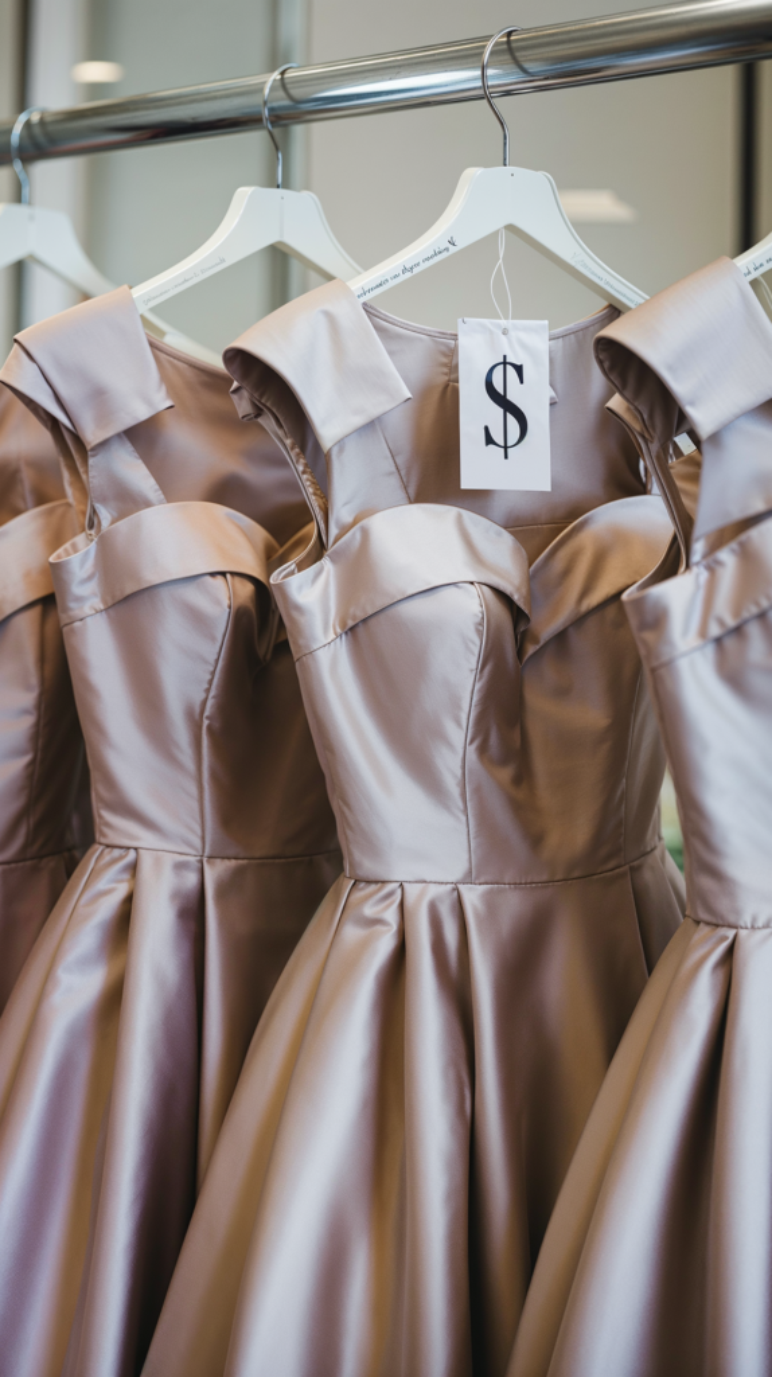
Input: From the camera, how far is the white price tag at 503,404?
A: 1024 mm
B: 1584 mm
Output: A
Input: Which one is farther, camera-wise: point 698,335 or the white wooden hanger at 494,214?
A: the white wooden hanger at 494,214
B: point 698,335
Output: A
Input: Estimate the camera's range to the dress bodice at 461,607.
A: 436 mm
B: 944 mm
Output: B
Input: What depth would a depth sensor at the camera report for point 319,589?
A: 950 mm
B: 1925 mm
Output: A
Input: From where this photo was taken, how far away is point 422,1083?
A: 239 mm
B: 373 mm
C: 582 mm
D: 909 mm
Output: D
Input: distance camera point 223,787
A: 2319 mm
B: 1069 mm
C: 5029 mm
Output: B
